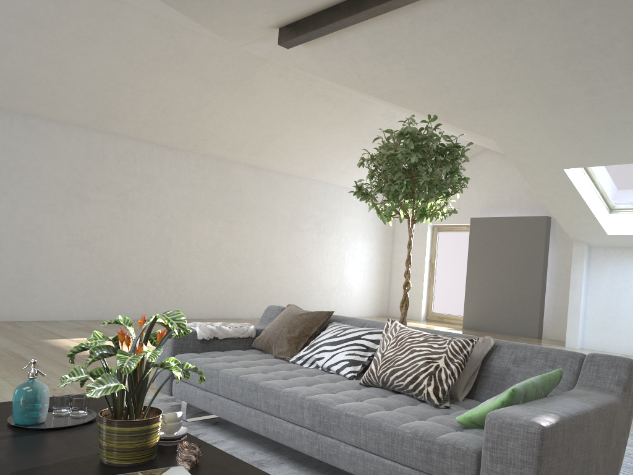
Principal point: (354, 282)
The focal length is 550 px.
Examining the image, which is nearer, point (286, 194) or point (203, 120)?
point (203, 120)

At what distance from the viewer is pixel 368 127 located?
9429 mm

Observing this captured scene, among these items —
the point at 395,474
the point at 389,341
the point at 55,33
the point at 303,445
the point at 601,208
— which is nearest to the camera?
the point at 395,474

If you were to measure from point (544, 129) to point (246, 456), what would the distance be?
209 inches

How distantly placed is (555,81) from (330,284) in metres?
6.77

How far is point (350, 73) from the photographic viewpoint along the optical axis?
6630mm

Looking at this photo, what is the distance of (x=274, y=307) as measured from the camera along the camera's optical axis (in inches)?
156

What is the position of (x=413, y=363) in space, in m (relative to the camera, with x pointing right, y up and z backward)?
(0.27, -0.37, -2.52)

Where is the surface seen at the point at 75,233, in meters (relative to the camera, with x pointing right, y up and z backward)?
(-4.00, 0.71, -7.87)

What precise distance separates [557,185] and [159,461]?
22.7ft

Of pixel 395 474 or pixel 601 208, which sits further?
pixel 601 208

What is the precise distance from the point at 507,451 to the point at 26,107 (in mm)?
7786

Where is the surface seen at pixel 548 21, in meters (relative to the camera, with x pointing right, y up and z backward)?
(1.75, 2.36, -4.95)

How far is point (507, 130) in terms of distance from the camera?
6.67 meters

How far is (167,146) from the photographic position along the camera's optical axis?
877 centimetres

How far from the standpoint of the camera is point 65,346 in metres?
5.66

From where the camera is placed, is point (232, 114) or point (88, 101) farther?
point (232, 114)

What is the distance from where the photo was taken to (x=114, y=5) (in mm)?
5885

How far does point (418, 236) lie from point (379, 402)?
33.4ft

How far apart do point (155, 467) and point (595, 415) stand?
1.53m

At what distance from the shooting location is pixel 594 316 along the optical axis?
8.79 m

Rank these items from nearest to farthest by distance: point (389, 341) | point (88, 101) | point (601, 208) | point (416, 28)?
point (389, 341)
point (416, 28)
point (88, 101)
point (601, 208)

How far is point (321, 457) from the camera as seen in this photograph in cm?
237
